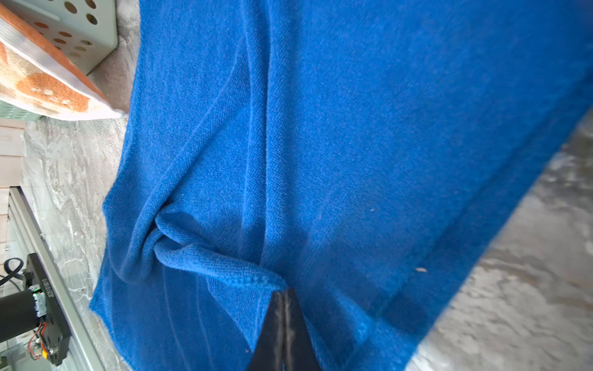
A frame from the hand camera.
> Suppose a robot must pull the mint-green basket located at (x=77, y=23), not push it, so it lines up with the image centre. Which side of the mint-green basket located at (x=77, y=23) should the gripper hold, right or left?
right
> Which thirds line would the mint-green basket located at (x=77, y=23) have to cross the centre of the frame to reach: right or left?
right
